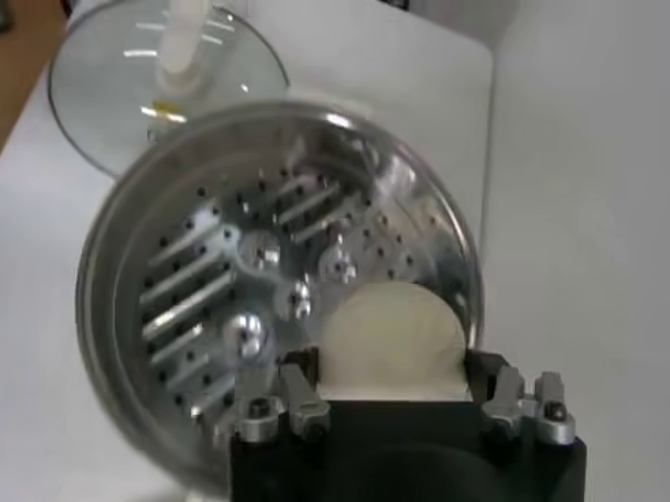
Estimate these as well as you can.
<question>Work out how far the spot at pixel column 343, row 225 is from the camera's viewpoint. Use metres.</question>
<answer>0.427 metres.</answer>
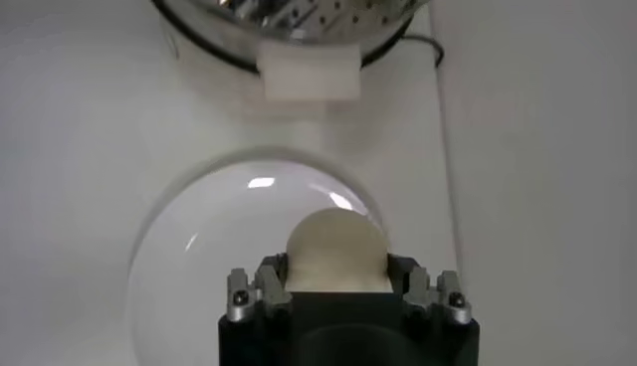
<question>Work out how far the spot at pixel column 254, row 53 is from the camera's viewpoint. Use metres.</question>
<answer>0.264 metres.</answer>
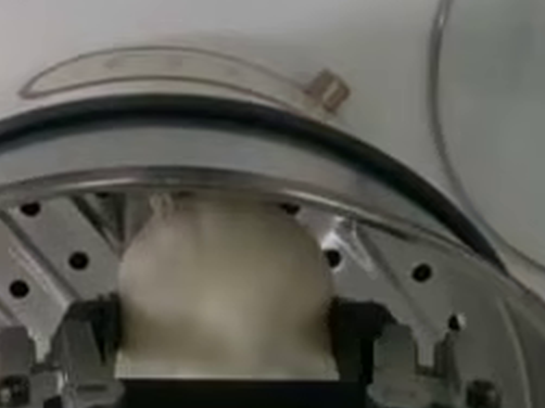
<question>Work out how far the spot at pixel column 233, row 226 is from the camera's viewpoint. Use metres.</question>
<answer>0.237 metres.</answer>
